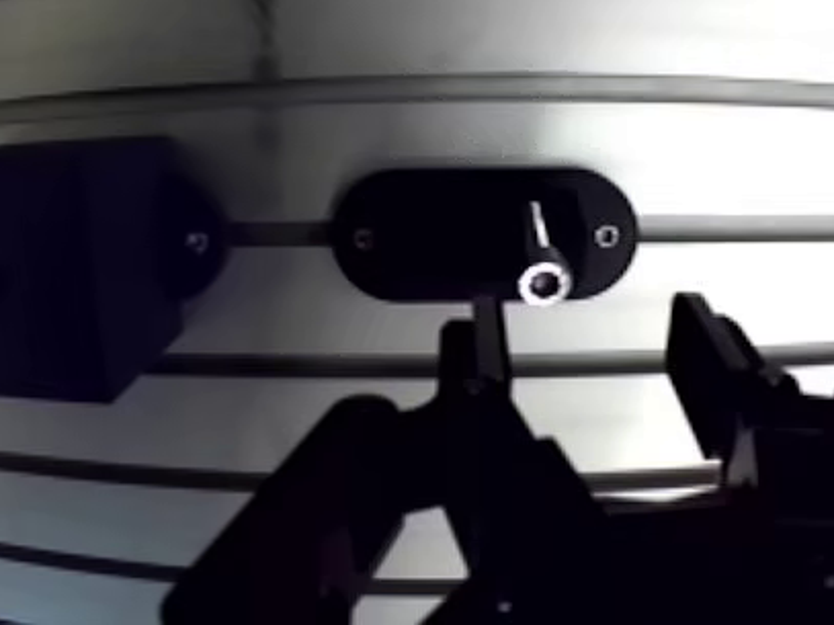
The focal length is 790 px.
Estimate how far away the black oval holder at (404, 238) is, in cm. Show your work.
True span ≈ 10.3 cm
Edges: (332, 248), (636, 248)
Span in pixels = 636 - 332 = 304 px
Depth = focal length · true span / span in pixels = 790 · 10.3 / 304 = 26.8 cm
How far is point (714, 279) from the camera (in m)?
0.28
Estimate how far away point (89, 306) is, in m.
0.21
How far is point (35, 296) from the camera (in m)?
0.21
